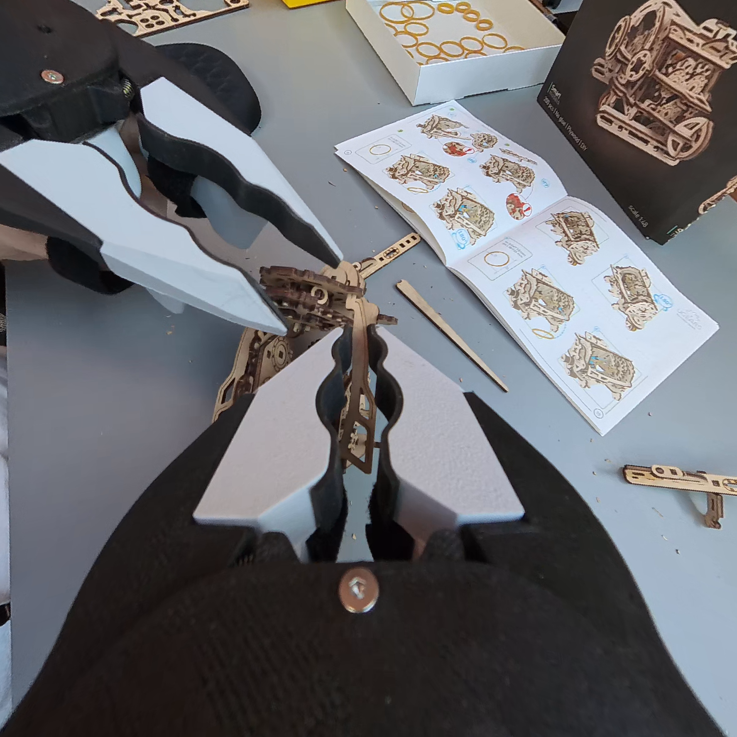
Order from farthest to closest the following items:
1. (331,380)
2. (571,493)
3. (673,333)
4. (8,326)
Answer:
(673,333) > (8,326) > (331,380) > (571,493)

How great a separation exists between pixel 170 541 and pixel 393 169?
11.49 inches

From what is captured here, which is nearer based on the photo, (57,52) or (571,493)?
(571,493)

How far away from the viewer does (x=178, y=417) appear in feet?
0.64

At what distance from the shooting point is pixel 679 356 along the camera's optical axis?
0.784 ft

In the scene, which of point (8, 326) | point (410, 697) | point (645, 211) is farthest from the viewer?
point (645, 211)

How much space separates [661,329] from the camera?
24.6cm

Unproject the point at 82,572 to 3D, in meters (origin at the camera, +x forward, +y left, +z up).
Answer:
(0.166, 0.140, -0.098)

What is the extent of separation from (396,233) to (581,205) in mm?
159

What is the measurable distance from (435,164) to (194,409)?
0.26m

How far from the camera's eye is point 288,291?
0.473 ft

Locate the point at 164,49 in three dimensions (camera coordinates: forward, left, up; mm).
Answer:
(283, 182, 285)

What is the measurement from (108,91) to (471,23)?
0.45 meters

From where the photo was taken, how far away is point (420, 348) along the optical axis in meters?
0.23

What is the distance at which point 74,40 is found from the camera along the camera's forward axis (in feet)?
0.39

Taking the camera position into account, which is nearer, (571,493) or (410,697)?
(410,697)

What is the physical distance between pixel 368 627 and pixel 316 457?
35 millimetres

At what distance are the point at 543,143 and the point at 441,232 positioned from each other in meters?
0.17

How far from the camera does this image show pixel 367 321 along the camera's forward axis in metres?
0.15

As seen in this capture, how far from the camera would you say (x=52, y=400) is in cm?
19.2

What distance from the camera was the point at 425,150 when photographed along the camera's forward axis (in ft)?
0.93

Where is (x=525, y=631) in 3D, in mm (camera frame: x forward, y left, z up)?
(48, -21, -36)

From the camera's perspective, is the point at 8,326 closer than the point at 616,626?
No
